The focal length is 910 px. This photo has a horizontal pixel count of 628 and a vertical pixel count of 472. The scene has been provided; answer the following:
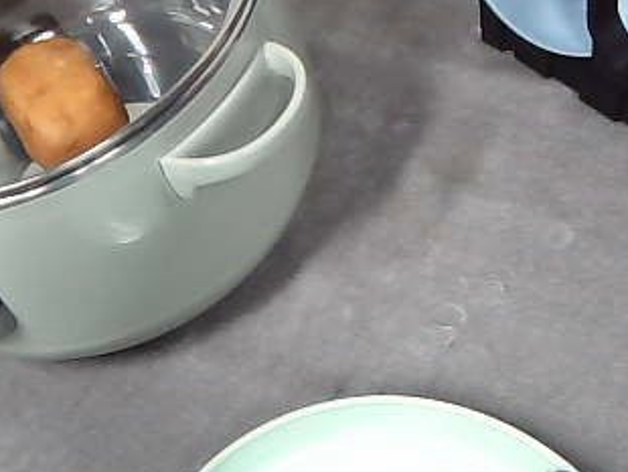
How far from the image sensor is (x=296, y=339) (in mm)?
440

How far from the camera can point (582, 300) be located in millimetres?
425

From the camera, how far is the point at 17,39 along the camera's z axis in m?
0.505

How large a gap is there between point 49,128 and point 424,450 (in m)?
0.225

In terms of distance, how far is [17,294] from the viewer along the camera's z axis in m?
0.381

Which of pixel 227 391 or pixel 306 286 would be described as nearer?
pixel 227 391

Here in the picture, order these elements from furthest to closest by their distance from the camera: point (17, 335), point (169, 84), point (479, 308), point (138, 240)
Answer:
point (169, 84) → point (479, 308) → point (17, 335) → point (138, 240)

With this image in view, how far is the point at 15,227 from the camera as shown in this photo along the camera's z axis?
352mm

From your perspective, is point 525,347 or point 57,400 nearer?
point 525,347

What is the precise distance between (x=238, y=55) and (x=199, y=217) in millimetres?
69

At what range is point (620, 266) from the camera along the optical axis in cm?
43.2

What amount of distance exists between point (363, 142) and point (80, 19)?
0.173 m

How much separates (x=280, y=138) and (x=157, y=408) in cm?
15.3

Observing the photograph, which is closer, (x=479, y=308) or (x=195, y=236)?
(x=195, y=236)

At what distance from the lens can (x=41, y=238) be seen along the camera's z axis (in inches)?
14.14

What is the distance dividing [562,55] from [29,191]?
0.930ft

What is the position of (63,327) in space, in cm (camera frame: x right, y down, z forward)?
(-11.2, 4.1, 40.0)

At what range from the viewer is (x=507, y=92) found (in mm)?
507

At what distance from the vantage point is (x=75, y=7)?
0.508 metres

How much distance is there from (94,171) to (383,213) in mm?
175

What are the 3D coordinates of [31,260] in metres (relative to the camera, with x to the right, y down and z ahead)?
(-0.116, 0.010, 0.366)

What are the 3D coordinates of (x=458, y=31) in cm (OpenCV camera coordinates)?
(8.1, -11.6, 54.2)

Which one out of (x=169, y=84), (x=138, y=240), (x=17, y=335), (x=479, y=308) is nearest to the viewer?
(x=138, y=240)
